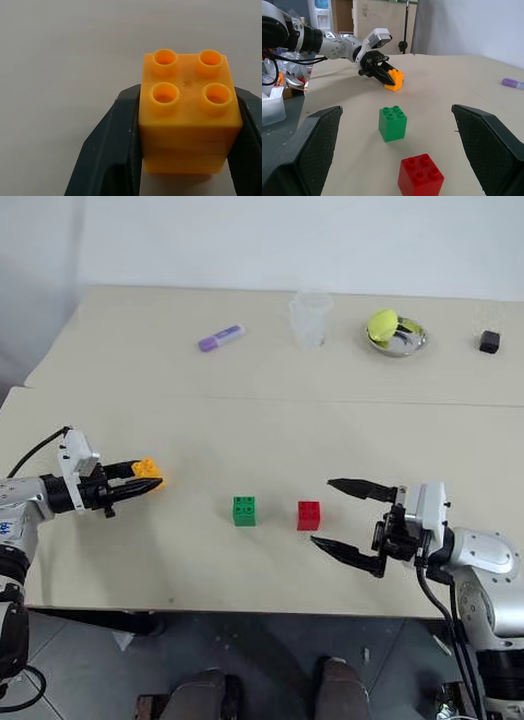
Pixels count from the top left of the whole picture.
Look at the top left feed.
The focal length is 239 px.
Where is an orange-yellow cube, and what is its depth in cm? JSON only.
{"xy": [187, 111], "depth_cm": 7.2}
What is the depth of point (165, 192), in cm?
8.7
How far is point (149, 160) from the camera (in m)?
0.086
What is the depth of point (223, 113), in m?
0.071
